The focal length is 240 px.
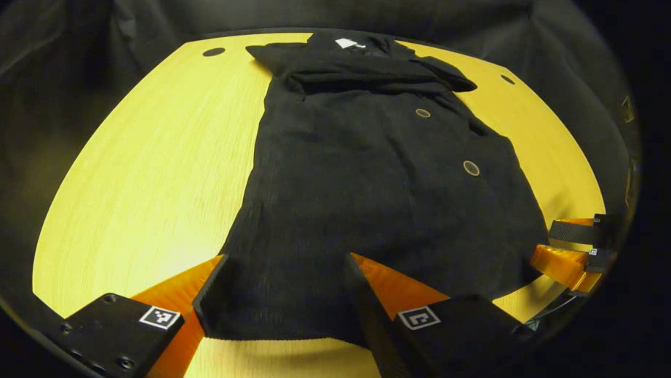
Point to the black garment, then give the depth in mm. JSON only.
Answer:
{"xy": [378, 189], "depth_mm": 191}

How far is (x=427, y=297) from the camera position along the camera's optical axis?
0.314 feet

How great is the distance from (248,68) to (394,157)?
11.44 inches

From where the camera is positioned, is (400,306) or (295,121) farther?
(295,121)

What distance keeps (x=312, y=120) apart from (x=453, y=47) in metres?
0.854

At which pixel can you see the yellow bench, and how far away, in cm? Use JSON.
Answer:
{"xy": [131, 189], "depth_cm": 15.8}

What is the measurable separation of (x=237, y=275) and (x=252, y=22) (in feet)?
2.553

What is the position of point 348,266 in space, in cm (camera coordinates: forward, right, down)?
(13.9, 1.0, 5.6)

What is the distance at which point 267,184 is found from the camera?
7.10 inches

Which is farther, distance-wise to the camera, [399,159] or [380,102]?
[380,102]

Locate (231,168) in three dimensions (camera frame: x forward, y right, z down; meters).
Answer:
(0.194, -0.094, -0.020)

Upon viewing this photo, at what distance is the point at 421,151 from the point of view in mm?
220

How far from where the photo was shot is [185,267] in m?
0.136

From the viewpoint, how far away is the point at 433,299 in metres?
0.093

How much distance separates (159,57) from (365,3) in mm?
764

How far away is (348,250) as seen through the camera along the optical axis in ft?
0.523

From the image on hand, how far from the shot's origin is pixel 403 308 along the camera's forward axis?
0.088 metres

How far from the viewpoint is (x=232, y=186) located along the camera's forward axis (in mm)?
185
